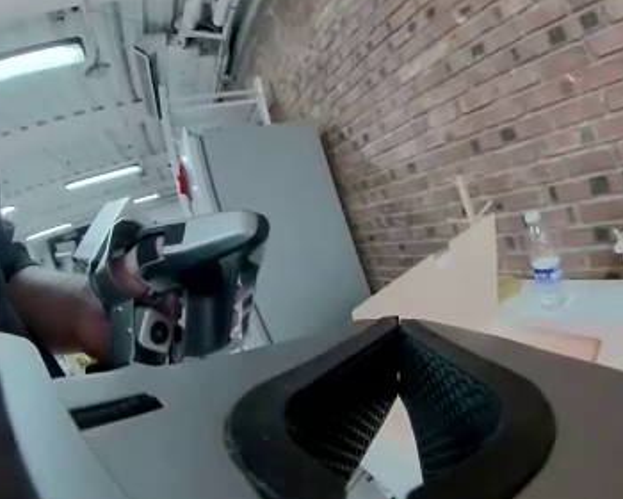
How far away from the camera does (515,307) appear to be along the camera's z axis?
1.737 ft

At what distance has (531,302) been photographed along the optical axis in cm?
50.8

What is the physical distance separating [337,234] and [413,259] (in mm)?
355

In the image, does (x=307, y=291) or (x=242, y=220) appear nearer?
(x=242, y=220)

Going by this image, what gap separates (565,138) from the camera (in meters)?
0.373

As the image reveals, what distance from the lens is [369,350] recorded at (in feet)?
0.324

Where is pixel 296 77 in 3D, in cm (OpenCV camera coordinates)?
(-12.9, -89.9, 128.0)

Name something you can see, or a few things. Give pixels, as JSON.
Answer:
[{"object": "folder", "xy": [453, 271]}]

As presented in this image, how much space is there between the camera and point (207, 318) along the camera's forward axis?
240 mm

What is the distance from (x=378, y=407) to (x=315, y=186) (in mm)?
1095

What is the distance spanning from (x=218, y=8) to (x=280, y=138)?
45.94 inches

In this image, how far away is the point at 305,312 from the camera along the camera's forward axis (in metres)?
1.128

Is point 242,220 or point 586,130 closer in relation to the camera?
point 242,220

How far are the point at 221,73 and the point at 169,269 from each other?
8.512 feet

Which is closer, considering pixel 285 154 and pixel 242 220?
pixel 242 220

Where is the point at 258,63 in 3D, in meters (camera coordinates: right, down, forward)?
(-0.450, -1.270, 1.667)

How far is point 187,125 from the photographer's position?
150.4 cm

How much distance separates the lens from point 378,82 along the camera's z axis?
80.4 cm
